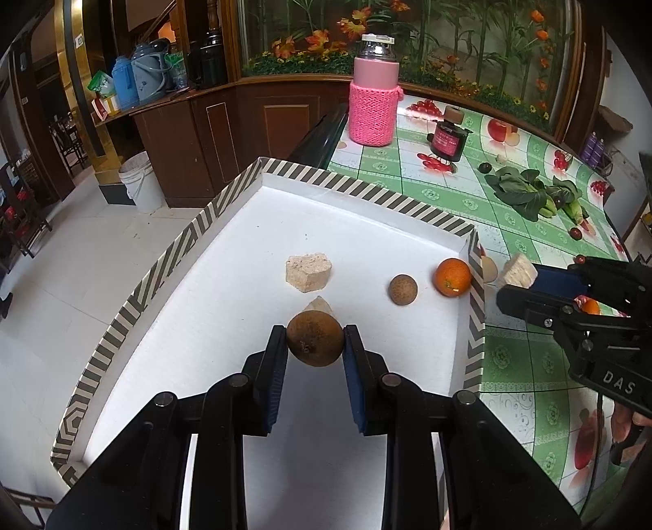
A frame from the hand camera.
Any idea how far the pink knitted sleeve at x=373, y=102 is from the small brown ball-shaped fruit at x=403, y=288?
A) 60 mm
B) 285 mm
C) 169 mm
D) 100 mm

B

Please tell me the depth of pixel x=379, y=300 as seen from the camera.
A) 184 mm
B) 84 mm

A

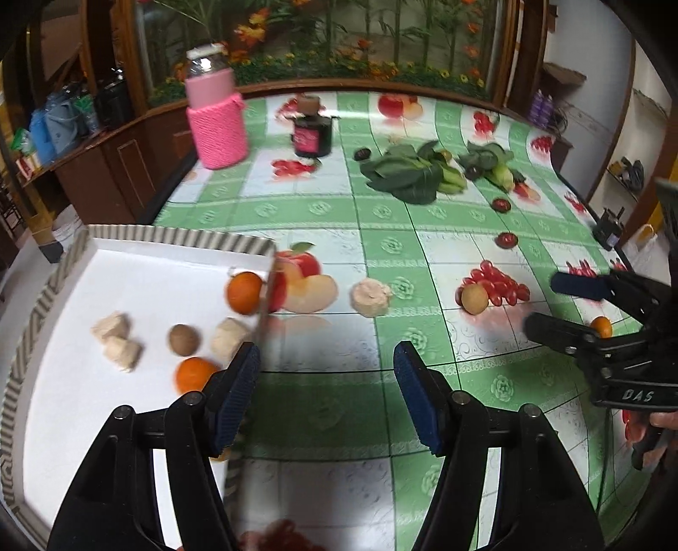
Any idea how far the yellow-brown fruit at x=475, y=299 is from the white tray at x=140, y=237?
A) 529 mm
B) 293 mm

B

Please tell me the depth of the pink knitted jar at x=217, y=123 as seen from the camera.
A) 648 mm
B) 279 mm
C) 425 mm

B

